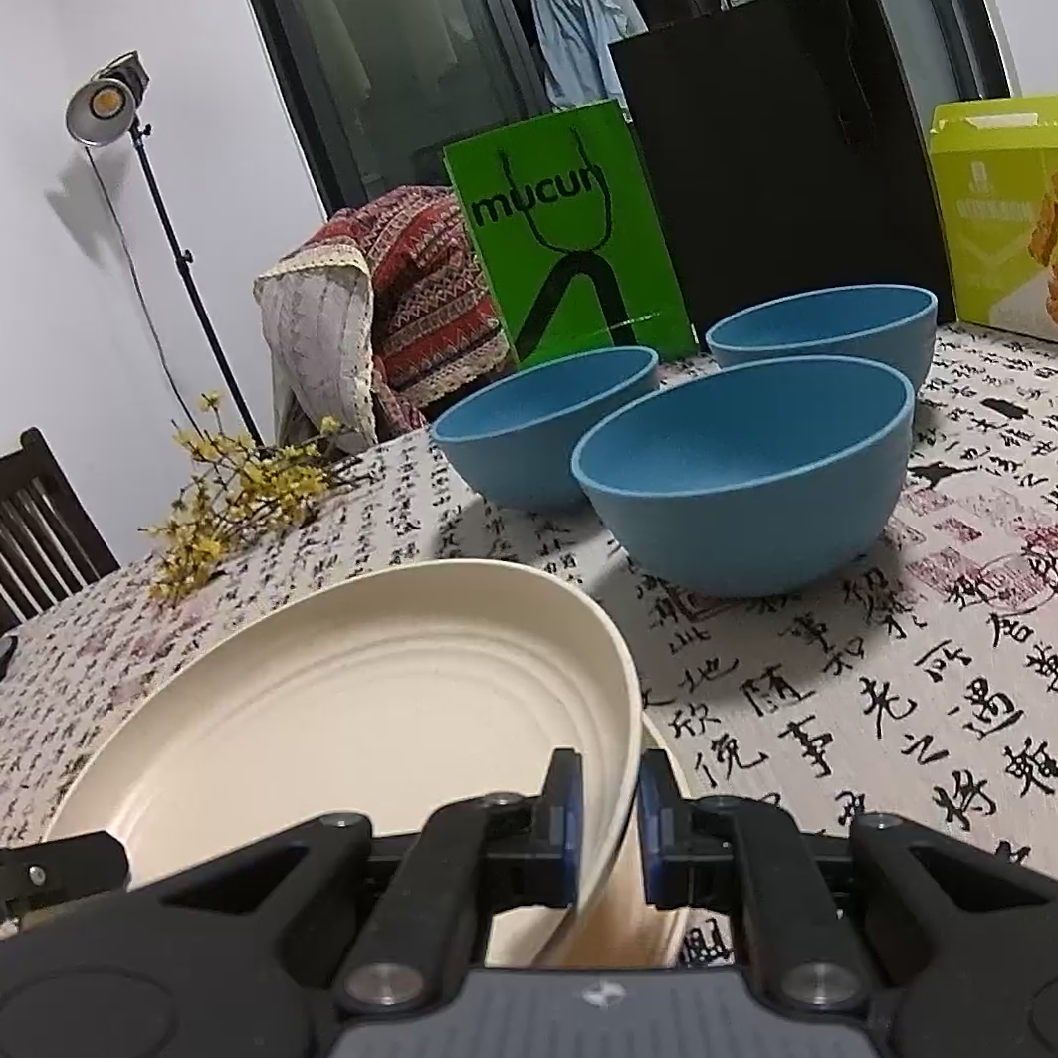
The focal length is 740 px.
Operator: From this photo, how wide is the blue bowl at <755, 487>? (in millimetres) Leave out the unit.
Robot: 124
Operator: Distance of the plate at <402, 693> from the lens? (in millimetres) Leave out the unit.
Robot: 214
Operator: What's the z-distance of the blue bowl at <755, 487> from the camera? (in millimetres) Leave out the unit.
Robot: 247
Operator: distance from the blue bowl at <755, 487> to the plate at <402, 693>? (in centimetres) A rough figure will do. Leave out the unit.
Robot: 13
